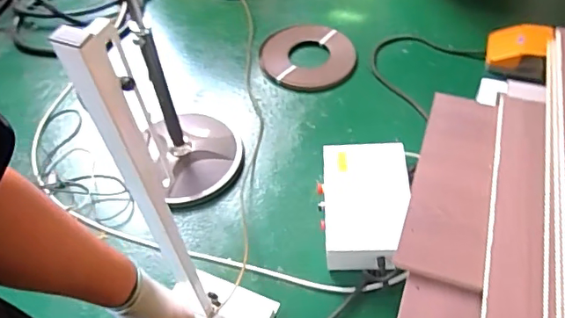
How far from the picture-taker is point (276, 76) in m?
2.192

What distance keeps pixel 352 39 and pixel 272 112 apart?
0.590 m

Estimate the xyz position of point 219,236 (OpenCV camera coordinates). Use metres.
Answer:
(-0.212, 0.263, 1.733)

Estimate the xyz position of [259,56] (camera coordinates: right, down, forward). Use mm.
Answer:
(-105, -464, 2322)

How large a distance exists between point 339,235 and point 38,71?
1.626m

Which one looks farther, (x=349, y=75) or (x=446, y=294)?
(x=349, y=75)

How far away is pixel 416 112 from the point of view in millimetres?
2145

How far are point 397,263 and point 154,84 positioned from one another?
90.8 centimetres

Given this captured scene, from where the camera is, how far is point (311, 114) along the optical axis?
2.042 metres

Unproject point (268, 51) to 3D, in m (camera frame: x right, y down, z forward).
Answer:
(-0.062, -0.487, 2.319)

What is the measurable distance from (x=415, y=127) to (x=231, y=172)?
76.2 centimetres

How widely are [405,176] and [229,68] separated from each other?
94.5 centimetres

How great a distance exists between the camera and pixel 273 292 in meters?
1.579

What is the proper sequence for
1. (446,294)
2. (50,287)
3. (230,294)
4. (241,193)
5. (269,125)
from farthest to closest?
(269,125)
(241,193)
(230,294)
(446,294)
(50,287)

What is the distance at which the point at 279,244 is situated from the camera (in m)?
1.685

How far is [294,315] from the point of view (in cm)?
152.3

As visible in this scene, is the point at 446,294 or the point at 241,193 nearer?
the point at 446,294

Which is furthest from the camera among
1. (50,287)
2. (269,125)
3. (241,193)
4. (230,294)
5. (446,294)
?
(269,125)

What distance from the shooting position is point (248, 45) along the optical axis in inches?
93.07

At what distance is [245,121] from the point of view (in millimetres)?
2086

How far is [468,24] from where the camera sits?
231.5 cm

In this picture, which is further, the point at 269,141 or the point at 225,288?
the point at 269,141

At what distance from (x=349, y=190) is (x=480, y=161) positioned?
56.0 centimetres
